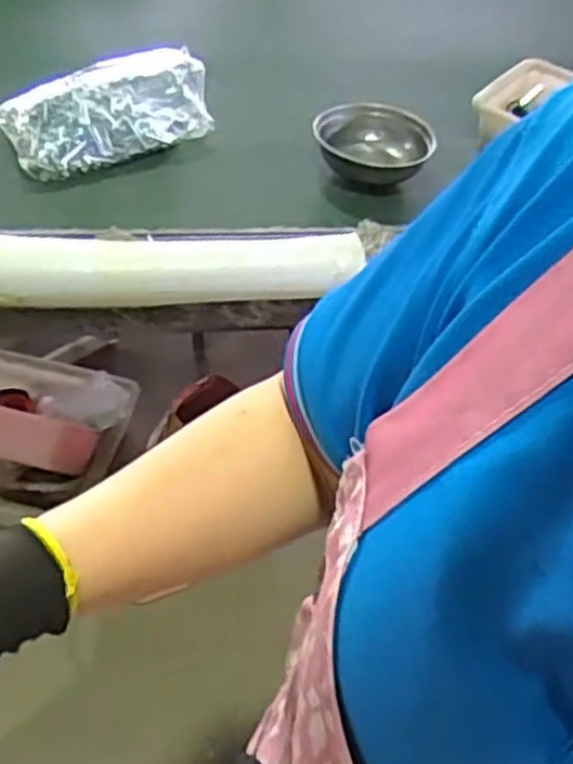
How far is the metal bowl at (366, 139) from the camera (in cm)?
102.6
